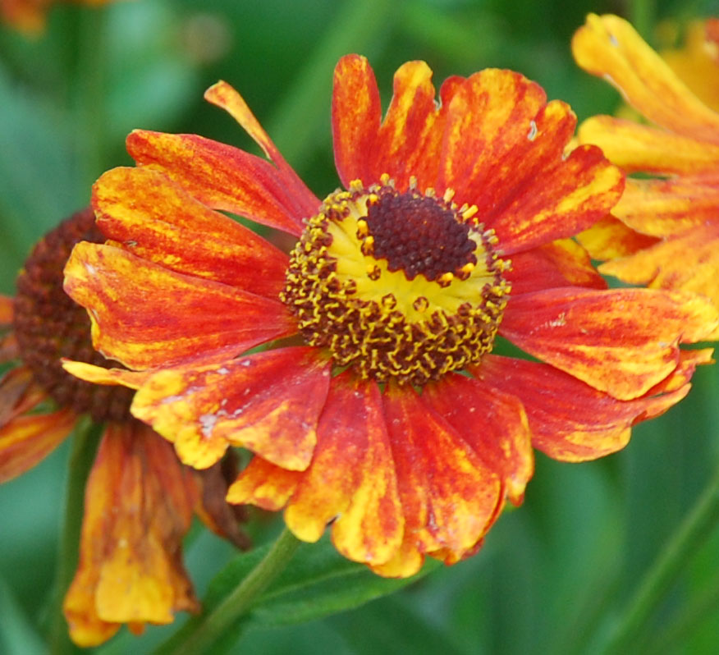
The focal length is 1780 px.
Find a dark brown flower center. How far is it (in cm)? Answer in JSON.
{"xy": [62, 325], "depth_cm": 15.8}
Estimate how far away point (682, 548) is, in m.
0.155
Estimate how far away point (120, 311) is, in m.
0.134
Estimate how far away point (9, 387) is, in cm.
16.0
